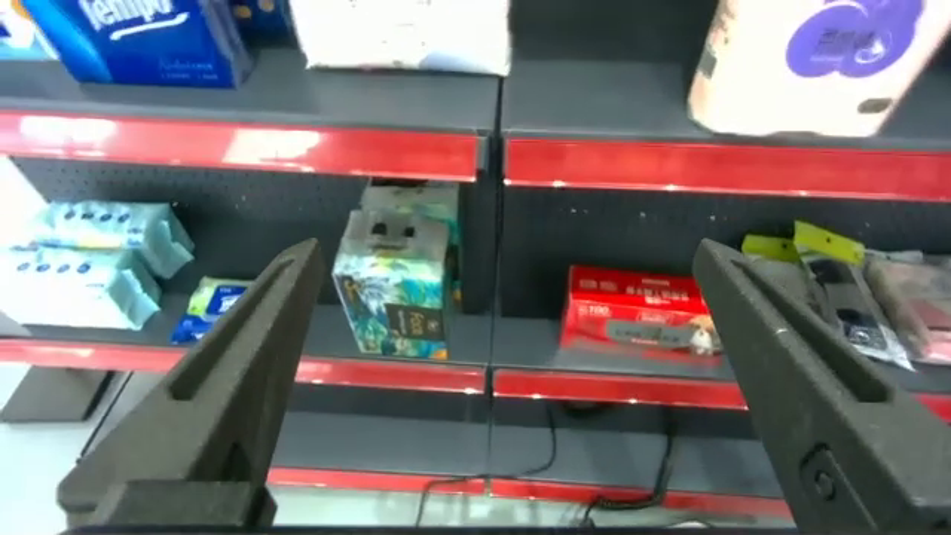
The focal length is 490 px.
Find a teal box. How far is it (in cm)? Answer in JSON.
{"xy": [391, 275], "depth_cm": 58.5}
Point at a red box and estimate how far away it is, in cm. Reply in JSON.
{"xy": [632, 311], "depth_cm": 66.4}
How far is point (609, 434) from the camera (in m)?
1.038
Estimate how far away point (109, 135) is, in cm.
43.1
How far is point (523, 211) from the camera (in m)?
0.846
